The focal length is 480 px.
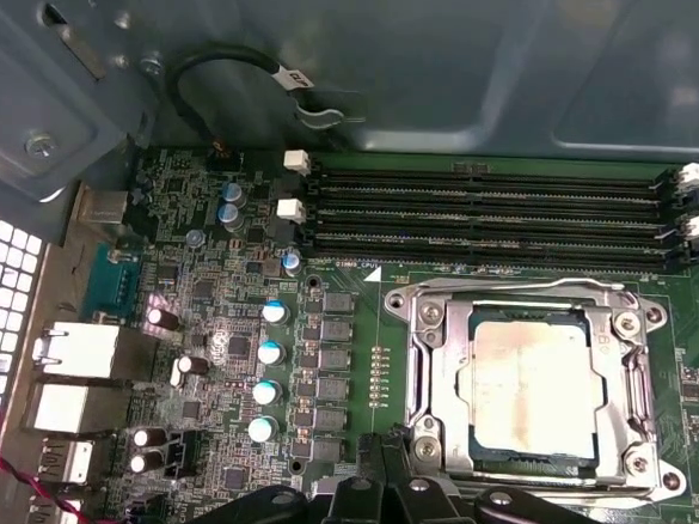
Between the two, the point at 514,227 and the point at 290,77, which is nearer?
the point at 290,77

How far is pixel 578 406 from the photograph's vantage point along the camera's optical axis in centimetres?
15.8

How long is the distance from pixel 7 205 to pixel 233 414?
3.90 inches

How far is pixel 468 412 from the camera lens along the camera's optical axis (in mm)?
161

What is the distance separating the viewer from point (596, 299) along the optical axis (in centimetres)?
17.2

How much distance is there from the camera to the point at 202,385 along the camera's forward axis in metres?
0.176

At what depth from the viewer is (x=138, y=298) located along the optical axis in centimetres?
18.8

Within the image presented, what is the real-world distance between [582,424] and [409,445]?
0.192ft

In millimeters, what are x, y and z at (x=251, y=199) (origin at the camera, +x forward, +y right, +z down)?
(197, -41, -26)

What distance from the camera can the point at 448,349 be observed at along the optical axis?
0.168m

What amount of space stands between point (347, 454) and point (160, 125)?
0.144 metres

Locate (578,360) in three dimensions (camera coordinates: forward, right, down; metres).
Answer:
(0.162, 0.080, 0.034)

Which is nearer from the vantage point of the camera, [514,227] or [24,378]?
[24,378]

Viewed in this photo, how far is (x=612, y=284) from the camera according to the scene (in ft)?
0.568

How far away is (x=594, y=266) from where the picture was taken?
177 mm

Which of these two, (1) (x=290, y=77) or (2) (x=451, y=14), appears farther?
(1) (x=290, y=77)

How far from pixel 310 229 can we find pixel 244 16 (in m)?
0.074

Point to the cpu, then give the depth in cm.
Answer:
[533, 382], 16.1 cm
